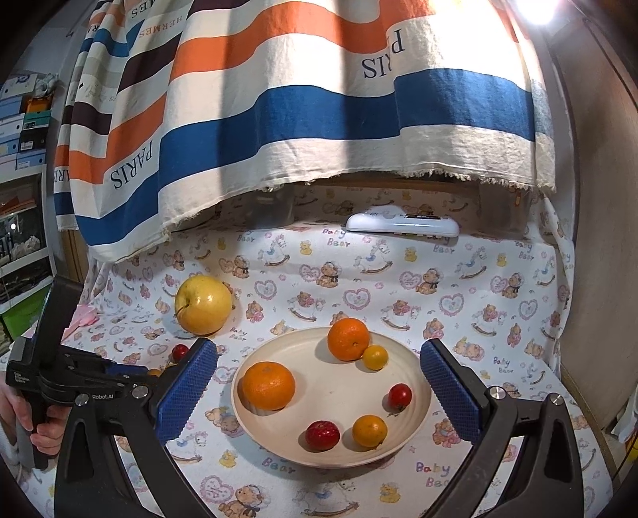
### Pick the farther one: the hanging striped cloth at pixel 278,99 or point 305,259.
That would be point 305,259.

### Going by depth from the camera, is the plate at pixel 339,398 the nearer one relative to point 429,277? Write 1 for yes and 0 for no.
1

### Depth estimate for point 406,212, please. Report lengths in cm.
It's roughly 36.5 cm from the lens.

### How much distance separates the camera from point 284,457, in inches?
5.3 in from the camera.

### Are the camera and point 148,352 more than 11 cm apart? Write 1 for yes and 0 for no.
1

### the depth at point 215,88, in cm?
That's 23.1 cm.

